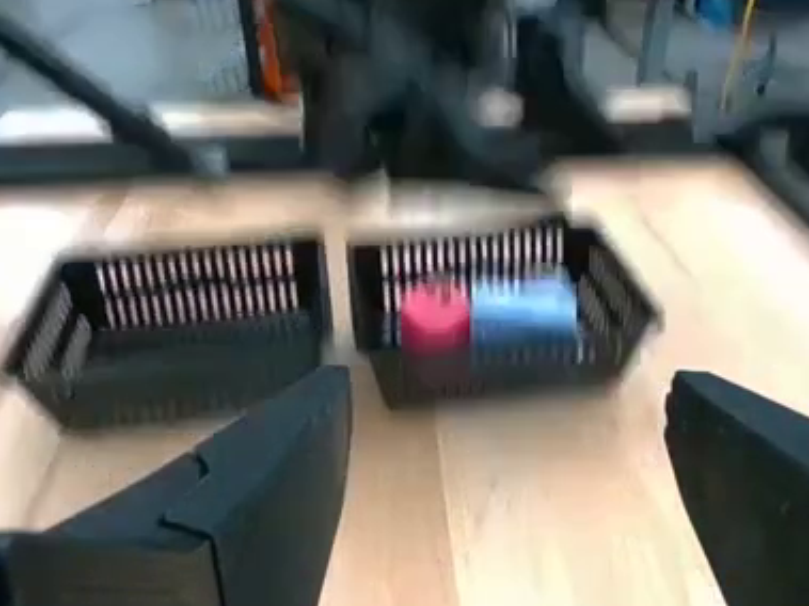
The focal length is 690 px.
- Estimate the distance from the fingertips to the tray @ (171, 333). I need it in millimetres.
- 345 millimetres.
